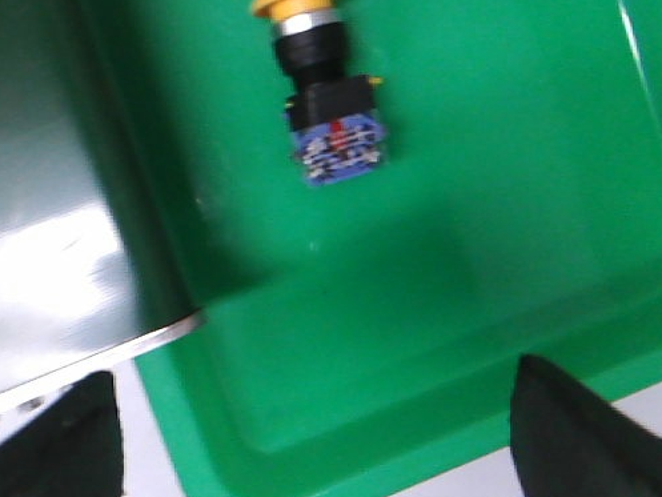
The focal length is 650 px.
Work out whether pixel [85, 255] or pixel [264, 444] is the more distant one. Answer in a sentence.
In this photo, of pixel [85, 255] and pixel [264, 444], the more distant one is pixel [264, 444].
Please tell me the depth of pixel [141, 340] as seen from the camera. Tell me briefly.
The distance from the camera to pixel [141, 340] is 8.1 inches.
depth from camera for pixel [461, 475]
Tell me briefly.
The scene depth at pixel [461, 475] is 11.5 inches.
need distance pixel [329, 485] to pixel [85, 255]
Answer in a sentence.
A straight line from pixel [329, 485] to pixel [85, 255] would be 5.1 inches long.
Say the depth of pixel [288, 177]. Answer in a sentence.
Relative to the camera, pixel [288, 177] sits at a depth of 10.9 inches.
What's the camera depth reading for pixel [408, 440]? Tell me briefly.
The distance between the lens and pixel [408, 440] is 10.5 inches.
